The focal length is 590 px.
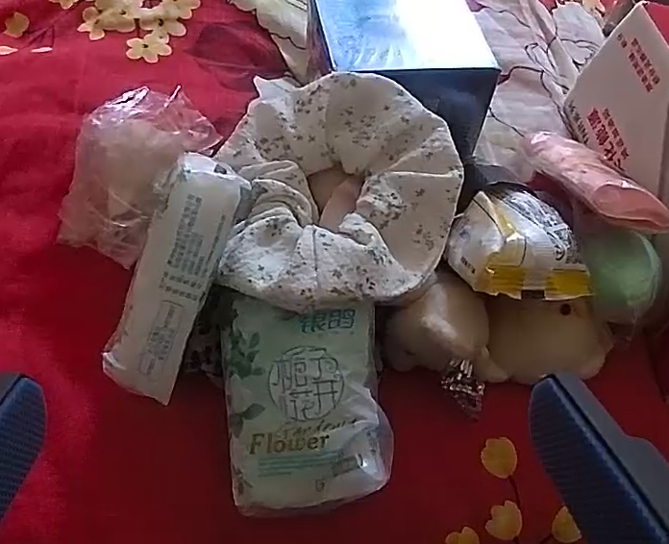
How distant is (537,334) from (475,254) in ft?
0.176

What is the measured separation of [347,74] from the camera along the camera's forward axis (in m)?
0.219

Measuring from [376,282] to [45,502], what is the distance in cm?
14.6

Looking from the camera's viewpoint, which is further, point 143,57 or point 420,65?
point 143,57

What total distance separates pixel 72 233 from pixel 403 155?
0.454 feet

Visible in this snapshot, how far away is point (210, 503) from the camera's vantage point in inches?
8.05

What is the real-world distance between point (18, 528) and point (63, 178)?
15.3cm

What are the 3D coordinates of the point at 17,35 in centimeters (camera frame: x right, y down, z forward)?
(-18.3, -13.4, 28.7)

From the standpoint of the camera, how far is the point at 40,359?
21.3 centimetres

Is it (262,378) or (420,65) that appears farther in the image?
(420,65)

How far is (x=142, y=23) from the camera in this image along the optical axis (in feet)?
0.967

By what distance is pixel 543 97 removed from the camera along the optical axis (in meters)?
0.313

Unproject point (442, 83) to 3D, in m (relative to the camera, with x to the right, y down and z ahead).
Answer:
(0.046, -0.078, 0.236)

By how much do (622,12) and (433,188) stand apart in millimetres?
257

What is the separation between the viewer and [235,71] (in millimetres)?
298

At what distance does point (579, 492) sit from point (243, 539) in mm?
144

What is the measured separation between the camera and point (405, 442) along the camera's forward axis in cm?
22.4

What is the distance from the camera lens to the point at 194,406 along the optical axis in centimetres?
21.6

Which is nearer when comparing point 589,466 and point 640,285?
point 589,466

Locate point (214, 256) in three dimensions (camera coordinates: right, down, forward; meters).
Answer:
(-0.036, -0.005, 0.178)

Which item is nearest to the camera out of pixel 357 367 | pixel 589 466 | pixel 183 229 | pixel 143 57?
pixel 589 466

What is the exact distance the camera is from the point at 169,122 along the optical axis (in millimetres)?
228

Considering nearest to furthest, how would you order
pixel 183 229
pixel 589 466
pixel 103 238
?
pixel 589 466 → pixel 183 229 → pixel 103 238
